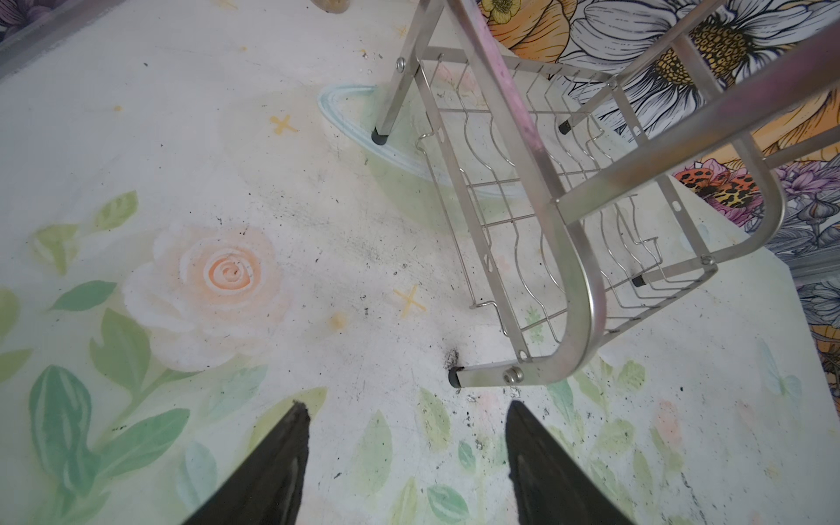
> How far must the end effector move forward until its tips are level with the dish rack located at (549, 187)?
Options: 1.7 cm | 6.7 cm | 3.4 cm
6.7 cm
> left or right of the gripper, the dish rack?
Options: left | right
right
> In camera terms, does the TCP go up or down to point at the dish rack?
Options: up | down
up
